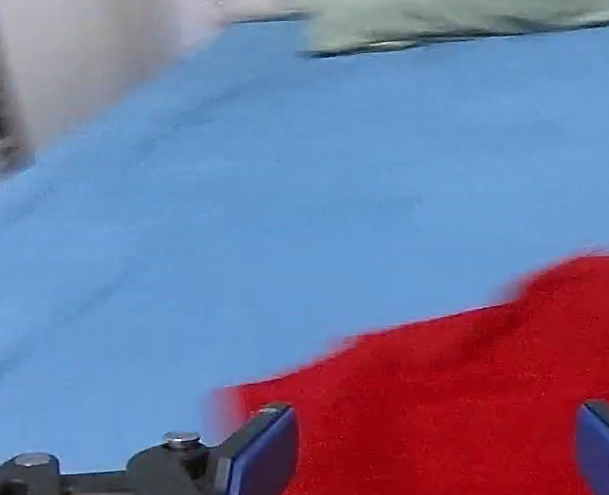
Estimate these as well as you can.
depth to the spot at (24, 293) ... 0.47m
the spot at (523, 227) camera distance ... 0.43m
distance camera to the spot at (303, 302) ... 0.40m
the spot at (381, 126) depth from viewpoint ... 0.69m
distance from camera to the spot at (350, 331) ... 0.36m
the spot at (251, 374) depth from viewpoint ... 0.34m
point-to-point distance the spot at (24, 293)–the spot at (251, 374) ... 0.23m
